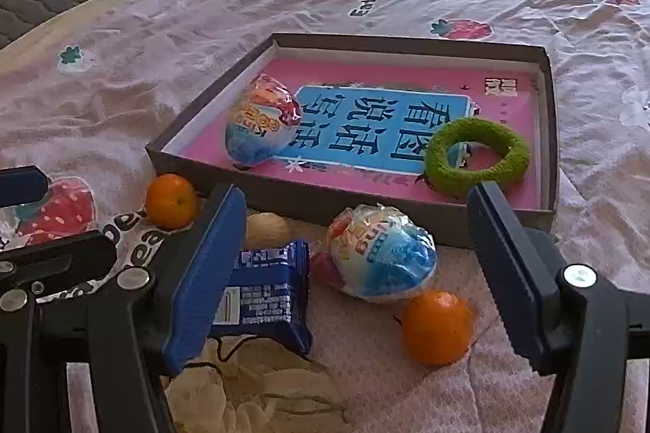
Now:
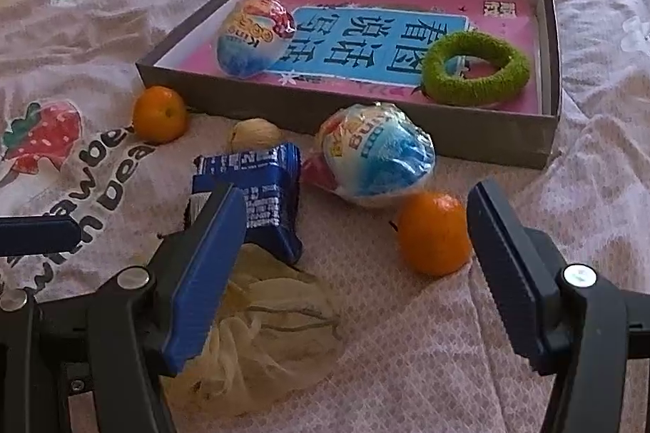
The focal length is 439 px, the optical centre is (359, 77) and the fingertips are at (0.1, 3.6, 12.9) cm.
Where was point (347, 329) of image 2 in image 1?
[355, 413]
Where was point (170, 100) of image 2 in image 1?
[181, 188]
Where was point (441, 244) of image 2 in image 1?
[442, 337]
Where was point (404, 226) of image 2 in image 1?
[407, 321]
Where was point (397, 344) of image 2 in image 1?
[401, 425]
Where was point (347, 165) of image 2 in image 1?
[353, 268]
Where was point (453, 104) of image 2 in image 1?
[454, 197]
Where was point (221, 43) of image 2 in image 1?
[229, 132]
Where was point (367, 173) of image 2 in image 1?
[373, 276]
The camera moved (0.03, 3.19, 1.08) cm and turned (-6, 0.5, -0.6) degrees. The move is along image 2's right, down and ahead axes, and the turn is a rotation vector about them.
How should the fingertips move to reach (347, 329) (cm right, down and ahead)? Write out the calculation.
Same point in image 1: (355, 413)
Lens distortion: too large to triangulate
Depth ≈ 17.0 cm
Right of the camera ≈ -0.6 cm
Down from the camera ≈ 11.1 cm
From the fingertips = (right, down, depth) − fingertips = (-0.6, 11.1, 17.0) − (0.1, 3.6, 12.9) = (-0.7, 7.5, 4.1) cm
If I closed now, would that point be between the fingertips? no
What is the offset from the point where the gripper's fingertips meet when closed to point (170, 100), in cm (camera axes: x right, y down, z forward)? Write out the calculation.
Same point in image 1: (181, 188)
Lens distortion: too large to triangulate
Depth ≈ 28.3 cm
Right of the camera ≈ -13.0 cm
Down from the camera ≈ 1.6 cm
From the fingertips = (right, down, depth) − fingertips = (-13.0, 1.6, 28.3) − (0.1, 3.6, 12.9) = (-13.1, -2.0, 15.4) cm
If I closed now, would that point be between the fingertips? no
